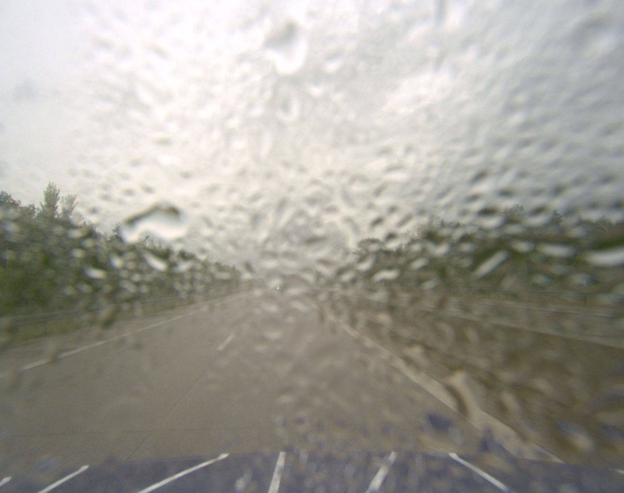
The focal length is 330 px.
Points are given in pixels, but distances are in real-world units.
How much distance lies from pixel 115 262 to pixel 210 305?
7.57 m

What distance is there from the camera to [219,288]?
52638mm

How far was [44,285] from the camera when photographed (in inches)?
643

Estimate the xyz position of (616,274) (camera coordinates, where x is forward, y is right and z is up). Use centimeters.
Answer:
(2107, 1775, -180)

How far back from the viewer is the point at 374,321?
38.3 feet

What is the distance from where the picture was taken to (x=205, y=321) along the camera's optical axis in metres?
14.6

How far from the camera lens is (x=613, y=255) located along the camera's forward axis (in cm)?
2145

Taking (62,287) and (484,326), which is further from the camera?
(62,287)

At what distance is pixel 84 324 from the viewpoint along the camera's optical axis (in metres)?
14.8

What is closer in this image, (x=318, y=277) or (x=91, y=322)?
(x=318, y=277)

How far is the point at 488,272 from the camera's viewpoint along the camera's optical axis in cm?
3335

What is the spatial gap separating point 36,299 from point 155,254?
17.9 metres

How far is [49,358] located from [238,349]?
4.65 metres

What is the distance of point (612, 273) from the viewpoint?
69.5 ft

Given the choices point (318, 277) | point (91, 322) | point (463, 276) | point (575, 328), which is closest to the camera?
point (318, 277)

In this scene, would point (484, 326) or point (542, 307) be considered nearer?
point (484, 326)

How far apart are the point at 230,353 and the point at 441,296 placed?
96.5 ft

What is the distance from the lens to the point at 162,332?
11436 mm

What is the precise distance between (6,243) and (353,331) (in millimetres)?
86437

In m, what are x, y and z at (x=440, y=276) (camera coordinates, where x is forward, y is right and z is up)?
(40.61, 14.96, -3.71)

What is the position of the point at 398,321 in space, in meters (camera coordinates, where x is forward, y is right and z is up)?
(9.47, 2.42, -2.16)

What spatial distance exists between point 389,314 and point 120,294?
18865 mm

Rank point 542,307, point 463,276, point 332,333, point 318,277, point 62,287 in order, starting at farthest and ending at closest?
point 463,276 > point 542,307 > point 62,287 > point 332,333 > point 318,277
